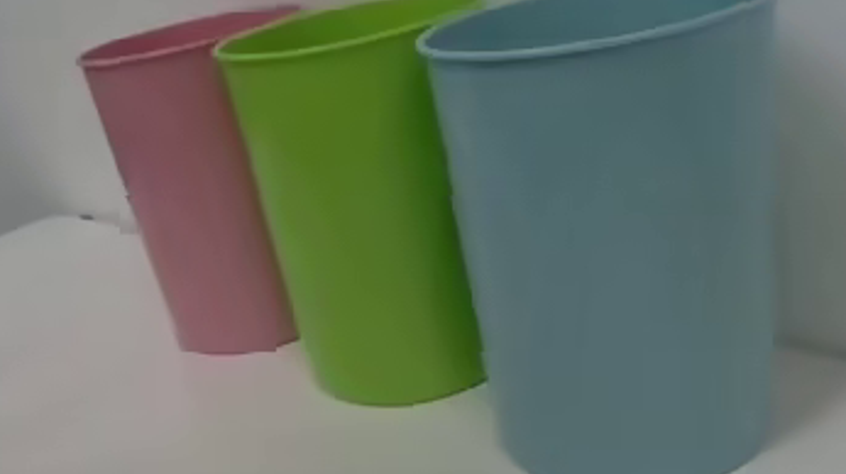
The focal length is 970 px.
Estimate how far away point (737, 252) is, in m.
0.428
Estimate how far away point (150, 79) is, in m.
0.618
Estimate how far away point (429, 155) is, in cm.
53.0
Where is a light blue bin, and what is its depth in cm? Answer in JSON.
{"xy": [614, 196], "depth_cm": 40.5}
